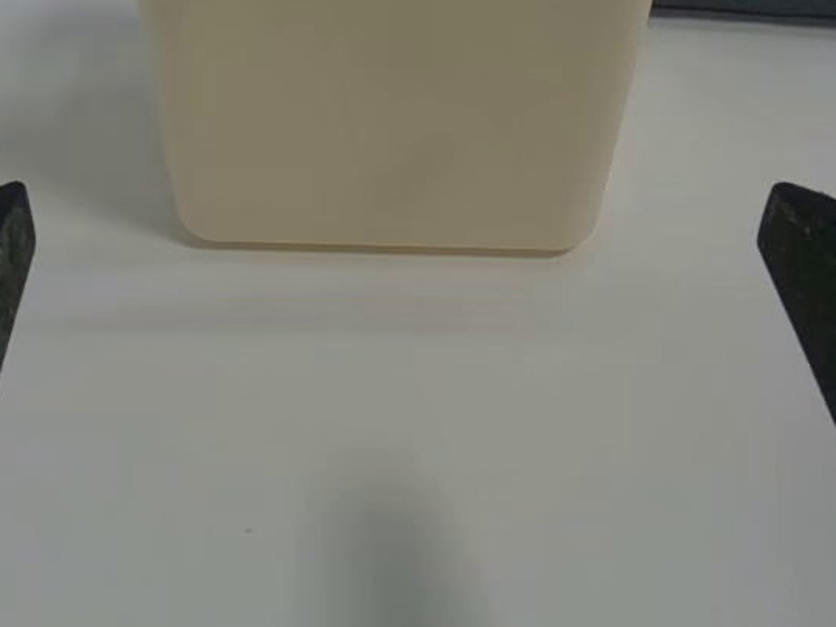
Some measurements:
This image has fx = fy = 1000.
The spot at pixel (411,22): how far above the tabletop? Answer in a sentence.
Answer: It's 3.0 inches up.
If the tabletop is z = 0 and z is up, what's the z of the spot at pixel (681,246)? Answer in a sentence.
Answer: It's 0.0 inches up.
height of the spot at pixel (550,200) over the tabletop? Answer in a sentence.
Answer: Its height is 0.9 inches.
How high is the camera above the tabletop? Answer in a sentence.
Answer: It's 7.3 inches up.
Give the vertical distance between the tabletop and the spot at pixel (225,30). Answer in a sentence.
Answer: Its height is 2.8 inches.
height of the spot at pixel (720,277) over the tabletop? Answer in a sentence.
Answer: It's 0.0 inches up.
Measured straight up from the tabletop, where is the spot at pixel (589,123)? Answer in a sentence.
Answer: Its height is 1.8 inches.
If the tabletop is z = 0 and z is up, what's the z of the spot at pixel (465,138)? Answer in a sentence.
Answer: Its height is 1.7 inches.
